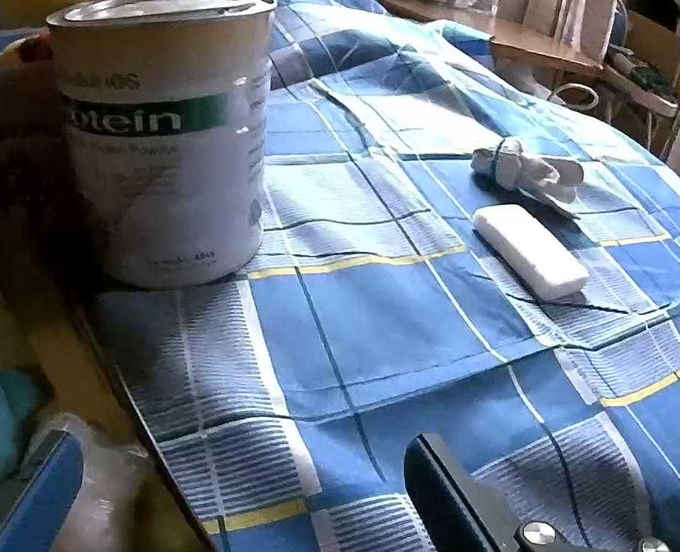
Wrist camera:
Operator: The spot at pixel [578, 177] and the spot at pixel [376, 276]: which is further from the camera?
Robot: The spot at pixel [578, 177] sits farther back.
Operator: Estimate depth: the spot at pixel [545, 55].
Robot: Maybe 997 mm.
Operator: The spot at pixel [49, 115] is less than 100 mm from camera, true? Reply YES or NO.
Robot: NO
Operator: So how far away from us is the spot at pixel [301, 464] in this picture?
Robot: Roughly 189 mm from the viewpoint.
